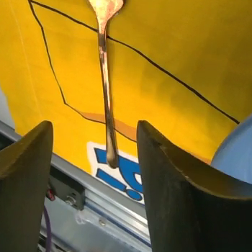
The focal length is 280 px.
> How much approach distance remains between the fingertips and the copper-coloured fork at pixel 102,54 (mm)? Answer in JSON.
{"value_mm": 33}
